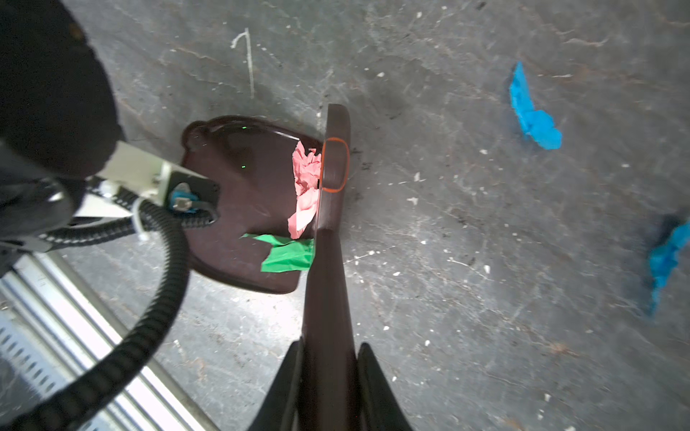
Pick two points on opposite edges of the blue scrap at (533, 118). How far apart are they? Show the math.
Physical span ≈ 8.0 cm
Opposite edges: (512, 80), (551, 149)
Span in pixels = √((551 − 512)² + (149 − 80)²) = 79 px
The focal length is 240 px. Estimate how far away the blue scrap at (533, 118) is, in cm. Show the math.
Distance from the camera = focal length × physical span ÷ span in pixels = 240 × 8.0 ÷ 79 = 24.3 cm
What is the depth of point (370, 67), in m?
0.263
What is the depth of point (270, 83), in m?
0.268
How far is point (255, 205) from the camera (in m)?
0.274
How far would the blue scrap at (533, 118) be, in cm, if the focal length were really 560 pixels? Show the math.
Distance from the camera = focal length × physical span ÷ span in pixels = 560 × 8.0 ÷ 79 = 56.7 cm
